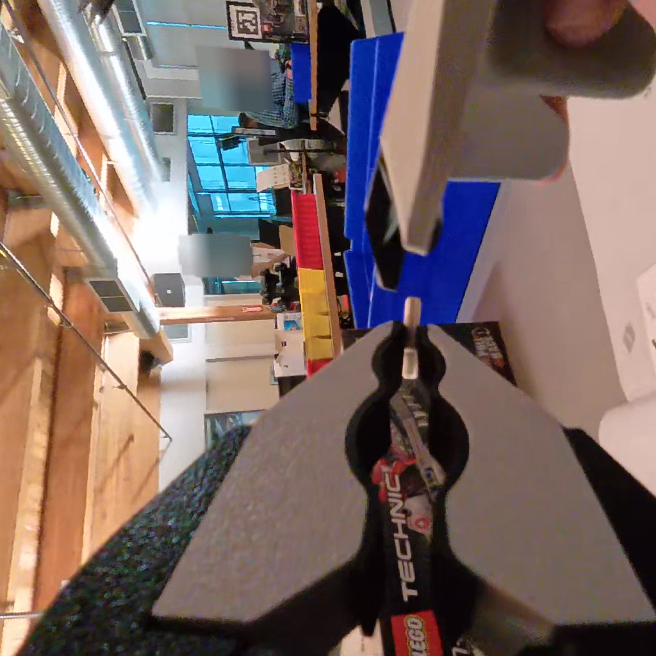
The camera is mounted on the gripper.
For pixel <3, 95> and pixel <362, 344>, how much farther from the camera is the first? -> About 373.1 cm.
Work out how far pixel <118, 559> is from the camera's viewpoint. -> About 7.4 cm.
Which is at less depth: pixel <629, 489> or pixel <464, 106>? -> Pixel <629, 489>.
